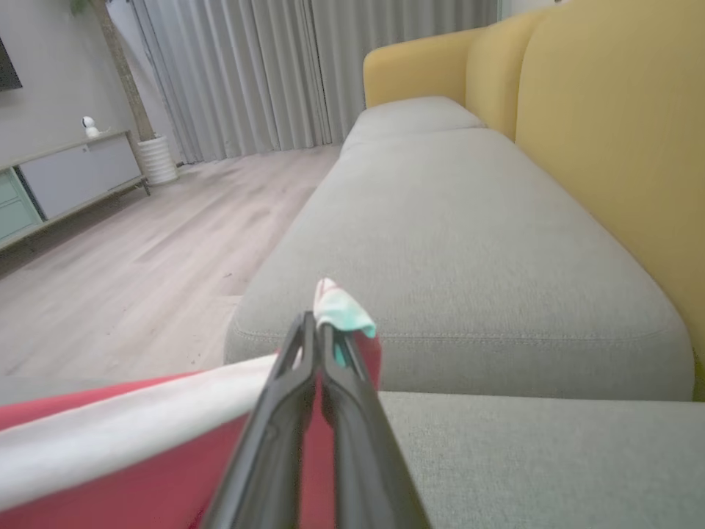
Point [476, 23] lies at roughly 295 centimetres from the camera.
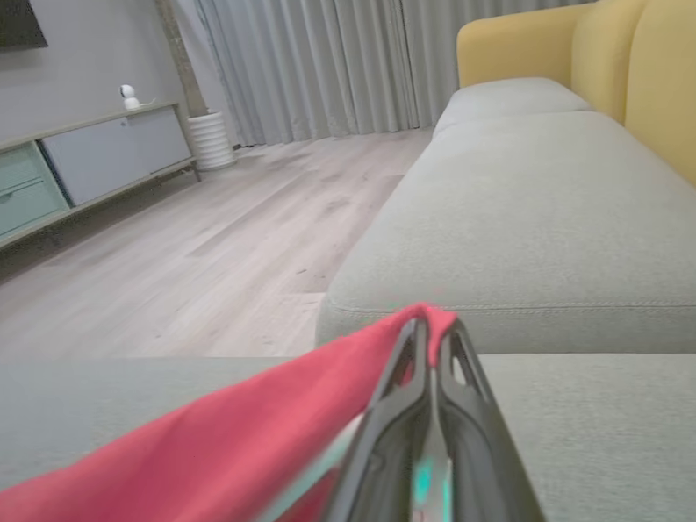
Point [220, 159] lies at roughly 331 centimetres from the camera.
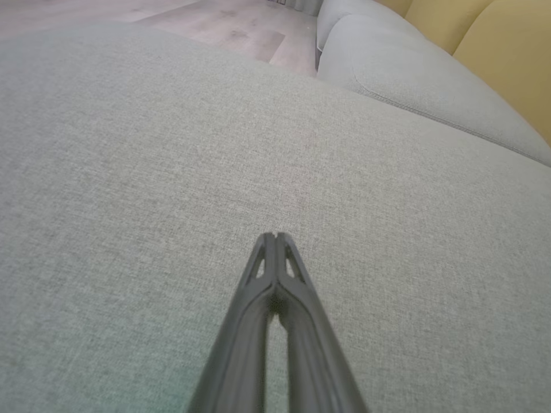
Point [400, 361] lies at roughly 14 centimetres from the camera.
